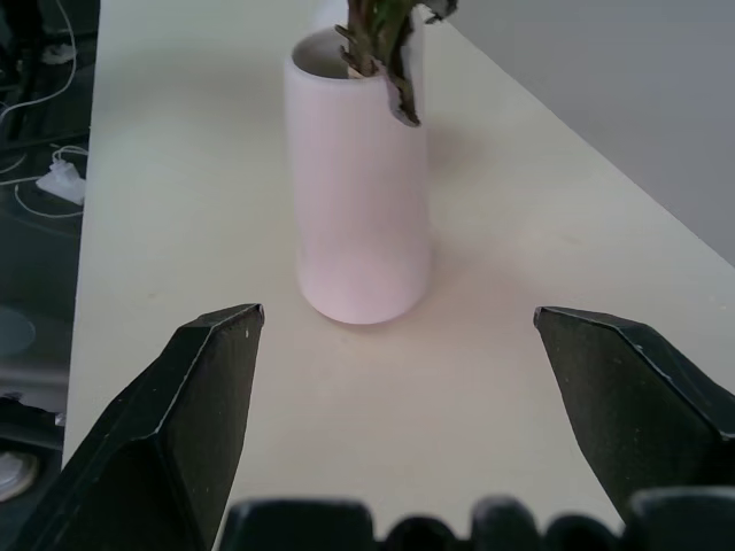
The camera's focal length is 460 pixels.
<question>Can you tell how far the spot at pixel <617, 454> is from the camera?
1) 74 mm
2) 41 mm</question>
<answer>1</answer>
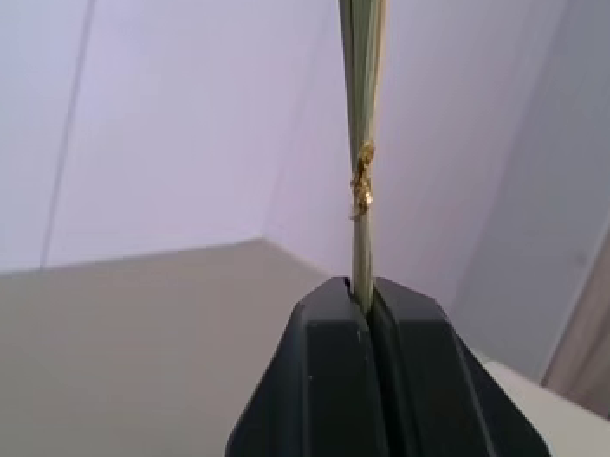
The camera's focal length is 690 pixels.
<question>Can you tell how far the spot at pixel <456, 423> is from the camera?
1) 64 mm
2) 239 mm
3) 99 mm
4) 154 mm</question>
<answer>1</answer>
